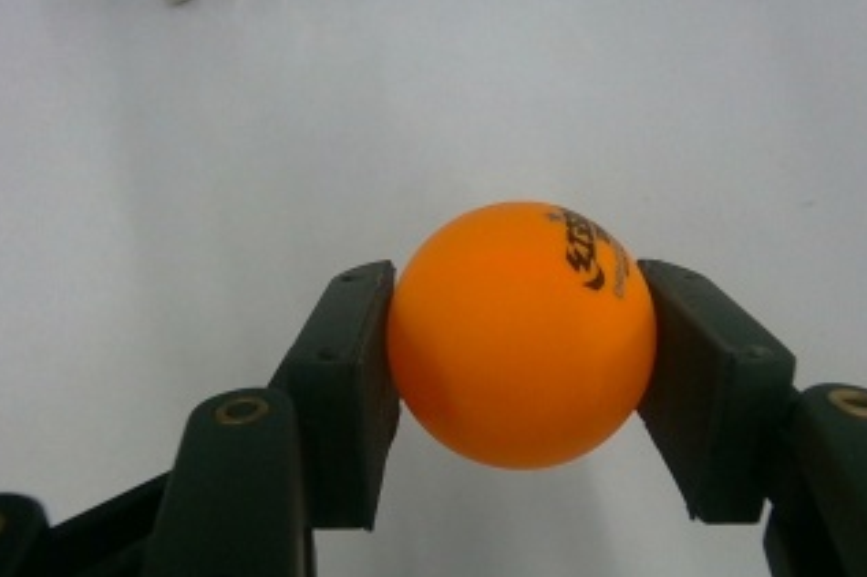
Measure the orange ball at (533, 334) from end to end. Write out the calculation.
Physical span ≈ 4.1 cm
Endpoints: (389, 334), (655, 334)
Apparent span = 655 - 389 = 266 px
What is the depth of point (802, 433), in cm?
7.0
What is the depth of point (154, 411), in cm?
18.1
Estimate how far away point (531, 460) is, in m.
0.091
